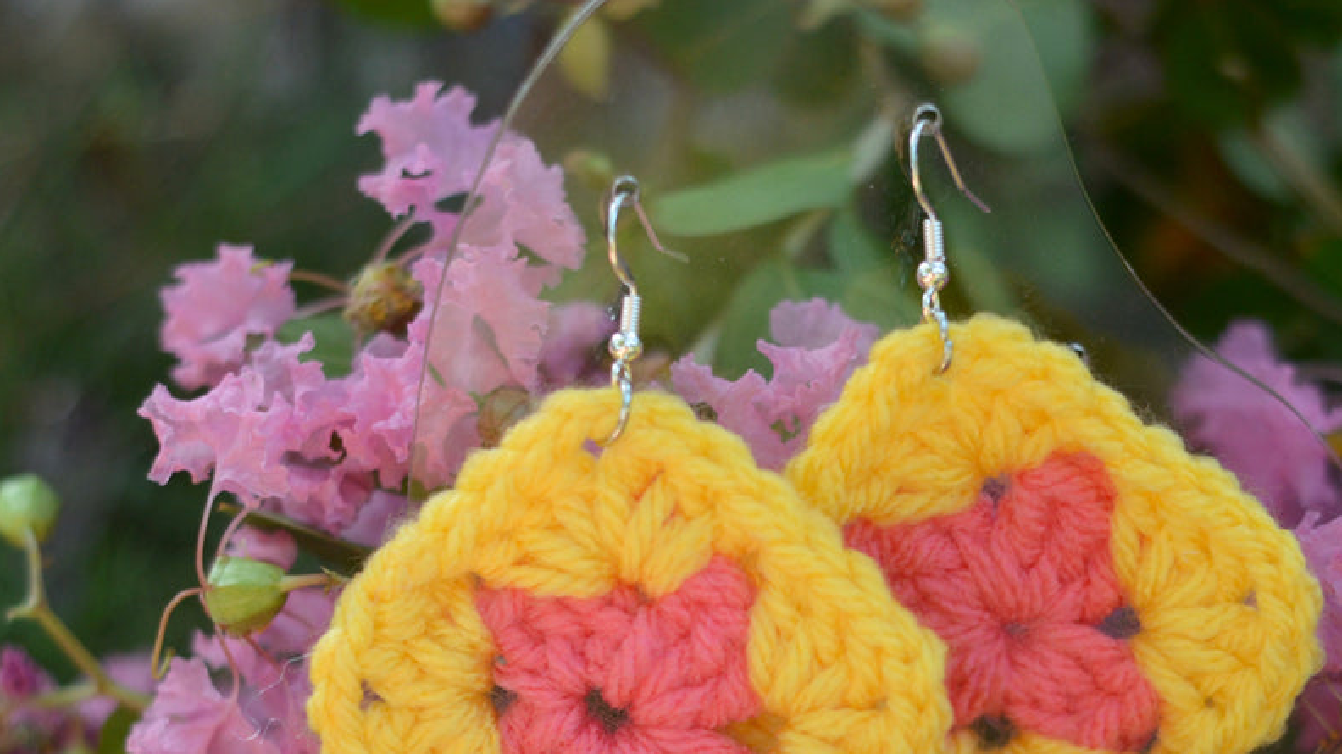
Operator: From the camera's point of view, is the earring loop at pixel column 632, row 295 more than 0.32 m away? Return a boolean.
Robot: false
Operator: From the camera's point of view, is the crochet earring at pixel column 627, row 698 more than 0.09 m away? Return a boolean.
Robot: true
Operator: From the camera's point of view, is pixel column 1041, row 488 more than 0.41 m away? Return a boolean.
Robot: false
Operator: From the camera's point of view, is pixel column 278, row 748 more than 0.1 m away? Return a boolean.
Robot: true
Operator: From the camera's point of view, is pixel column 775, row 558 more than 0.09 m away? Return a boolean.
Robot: true
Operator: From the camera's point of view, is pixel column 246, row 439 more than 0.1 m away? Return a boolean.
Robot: true
